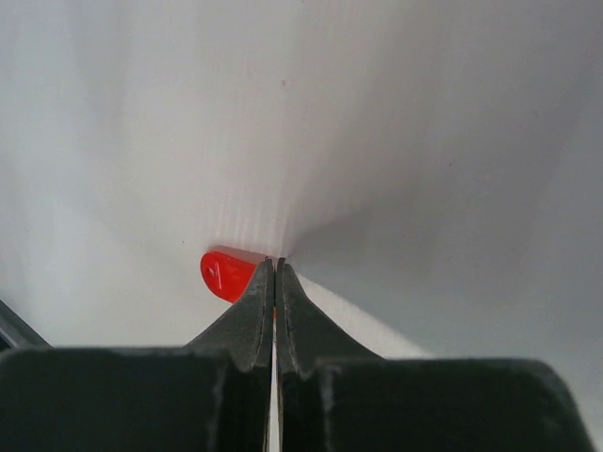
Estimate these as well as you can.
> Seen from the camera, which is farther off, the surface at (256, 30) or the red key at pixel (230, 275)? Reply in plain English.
Farther: the red key at pixel (230, 275)
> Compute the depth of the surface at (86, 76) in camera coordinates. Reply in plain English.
I'd estimate 20 cm.
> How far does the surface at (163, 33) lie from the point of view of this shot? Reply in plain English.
16 cm from the camera.
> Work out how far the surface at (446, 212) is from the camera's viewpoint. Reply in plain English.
Roughly 12 cm from the viewpoint.
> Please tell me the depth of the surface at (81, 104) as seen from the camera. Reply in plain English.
Close to 20 cm.
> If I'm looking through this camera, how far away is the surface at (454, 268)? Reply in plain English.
Roughly 12 cm.
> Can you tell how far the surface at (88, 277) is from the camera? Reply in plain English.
Its depth is about 25 cm.
